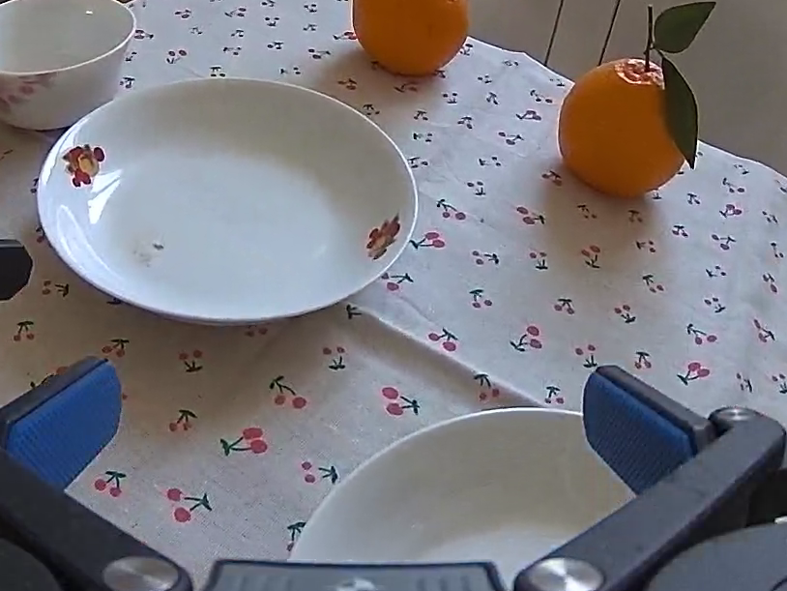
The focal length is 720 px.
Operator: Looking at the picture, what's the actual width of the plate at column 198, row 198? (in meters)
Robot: 0.178 m
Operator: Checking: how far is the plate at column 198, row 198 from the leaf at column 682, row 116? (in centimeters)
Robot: 26.6 cm
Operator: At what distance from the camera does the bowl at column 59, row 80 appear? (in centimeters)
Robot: 36.2 cm
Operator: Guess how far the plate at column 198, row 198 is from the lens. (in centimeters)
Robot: 37.1 cm
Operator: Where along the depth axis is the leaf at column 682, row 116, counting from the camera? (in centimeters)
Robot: 36.7 cm
